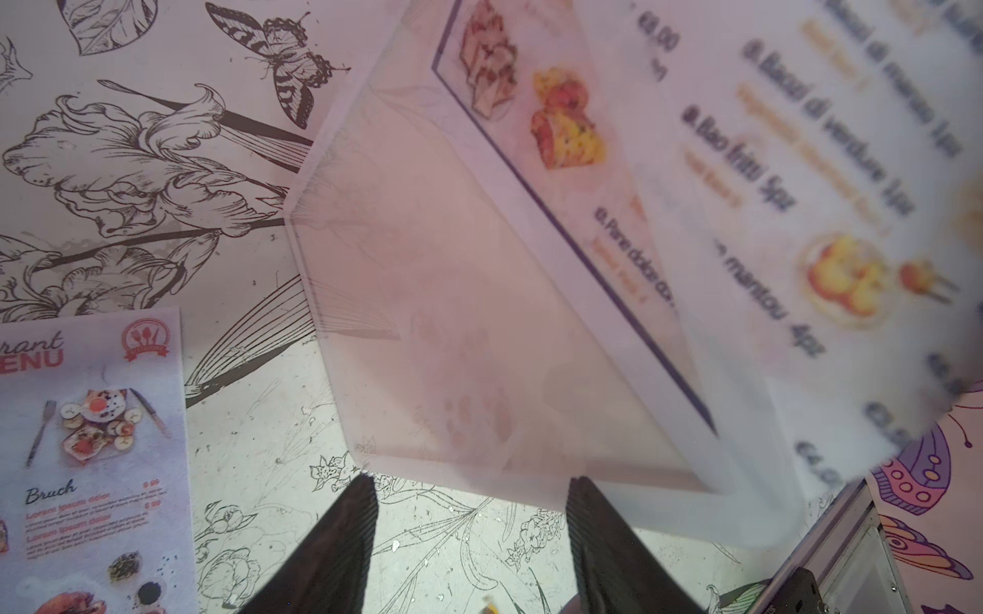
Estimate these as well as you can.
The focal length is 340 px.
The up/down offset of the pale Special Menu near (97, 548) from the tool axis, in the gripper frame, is 91 millimetres down.
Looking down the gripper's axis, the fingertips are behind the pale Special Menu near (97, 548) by 37 millimetres.
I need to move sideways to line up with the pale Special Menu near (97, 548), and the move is 186 millimetres left.
